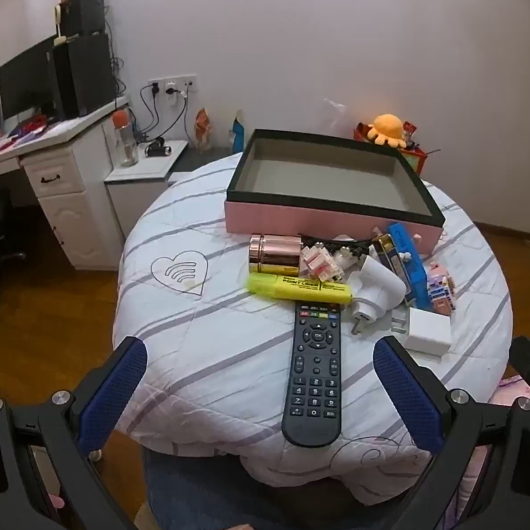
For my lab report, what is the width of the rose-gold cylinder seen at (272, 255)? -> Somewhere near 2.0 inches.
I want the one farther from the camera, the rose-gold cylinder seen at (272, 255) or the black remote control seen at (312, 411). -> Farther: the rose-gold cylinder
